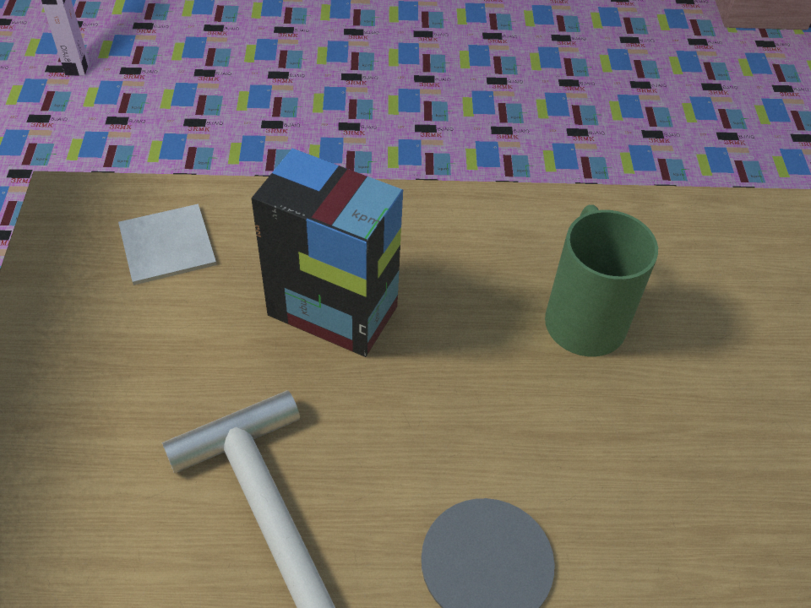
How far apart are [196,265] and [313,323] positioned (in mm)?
139

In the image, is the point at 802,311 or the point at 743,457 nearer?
the point at 743,457

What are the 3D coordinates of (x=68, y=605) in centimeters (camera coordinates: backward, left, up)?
(-67.7, 24.9, -22.4)

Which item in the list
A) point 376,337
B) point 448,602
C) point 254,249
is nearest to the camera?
point 448,602

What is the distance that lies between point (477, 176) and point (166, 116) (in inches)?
29.03

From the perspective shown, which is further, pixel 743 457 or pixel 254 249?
pixel 254 249

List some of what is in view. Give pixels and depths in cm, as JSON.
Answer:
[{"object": "box", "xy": [329, 249], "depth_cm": 72.3}, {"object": "coaster", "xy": [487, 557], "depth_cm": 70.8}]

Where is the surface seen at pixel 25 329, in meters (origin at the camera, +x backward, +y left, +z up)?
(-0.825, 0.342, -0.023)

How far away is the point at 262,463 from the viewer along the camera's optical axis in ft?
2.397

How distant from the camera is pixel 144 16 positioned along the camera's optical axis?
2.348 m

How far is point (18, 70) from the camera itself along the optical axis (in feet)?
7.223

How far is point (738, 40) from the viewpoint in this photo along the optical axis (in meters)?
2.380

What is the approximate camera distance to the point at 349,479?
748 millimetres

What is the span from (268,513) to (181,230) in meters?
0.324

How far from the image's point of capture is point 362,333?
793 millimetres

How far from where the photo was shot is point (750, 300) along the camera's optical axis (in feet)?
2.878

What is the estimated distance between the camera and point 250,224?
91.2cm

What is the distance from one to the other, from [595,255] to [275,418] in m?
0.321
